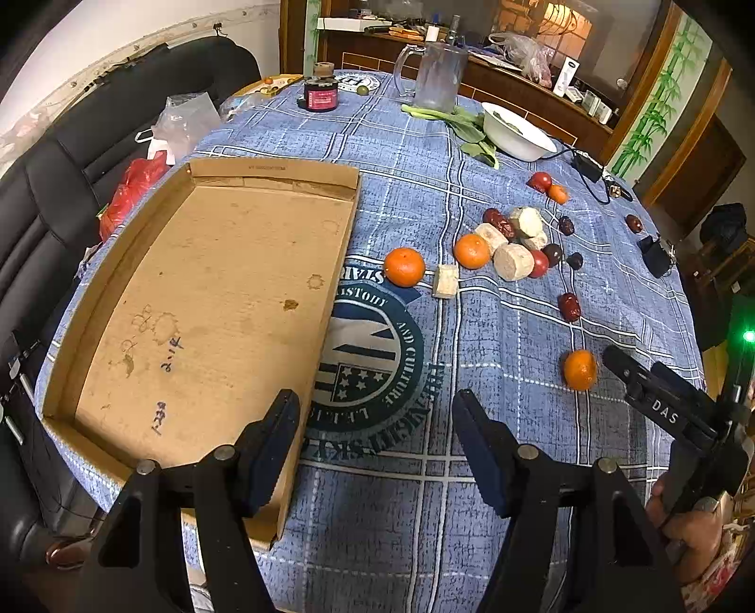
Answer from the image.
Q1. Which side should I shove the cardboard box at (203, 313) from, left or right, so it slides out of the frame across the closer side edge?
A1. right

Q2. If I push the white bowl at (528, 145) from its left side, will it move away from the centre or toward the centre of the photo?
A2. away from the centre

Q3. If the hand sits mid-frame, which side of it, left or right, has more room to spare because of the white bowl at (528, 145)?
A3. left

